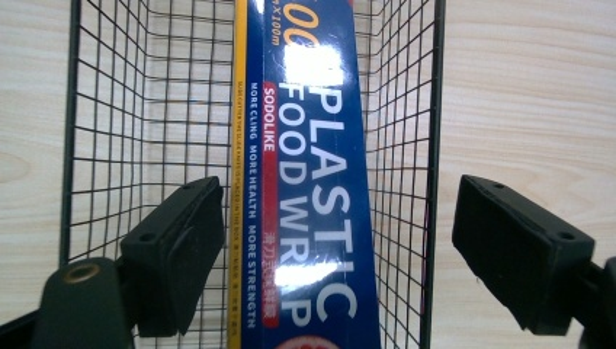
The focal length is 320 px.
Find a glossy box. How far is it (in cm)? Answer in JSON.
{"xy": [304, 303], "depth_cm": 9.8}
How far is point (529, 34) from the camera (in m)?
0.232
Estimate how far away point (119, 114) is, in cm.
18.7
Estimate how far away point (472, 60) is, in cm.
22.5
